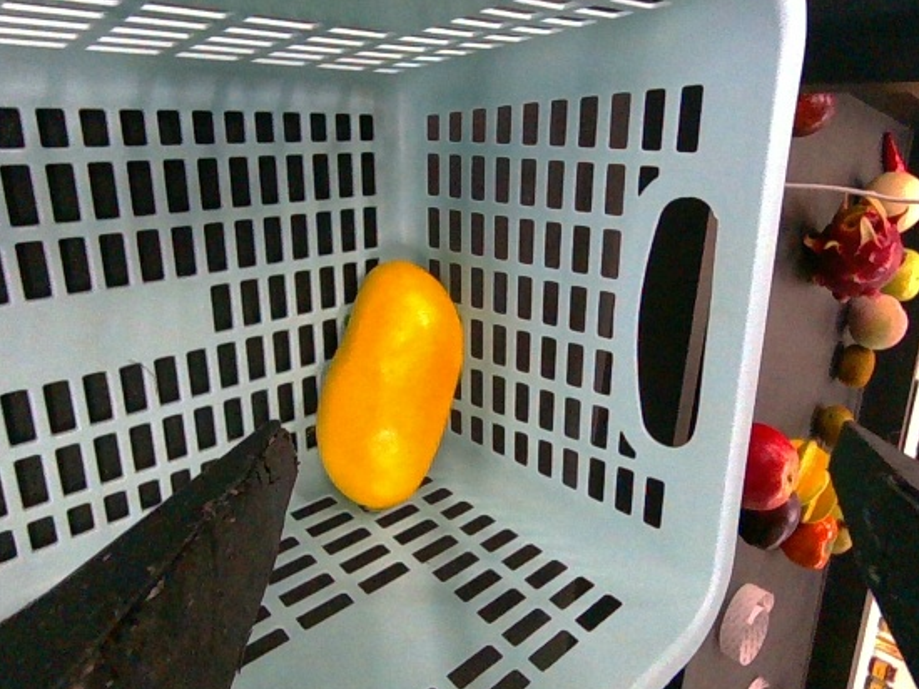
Which way is the basket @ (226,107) from the fingertips, left or right, and how far? In inches, please. Number only. Use signs: + is right.
Answer: -4.9
Guess how far the basket is from the lens. In inches, please. Number only.
Answer: 11.2
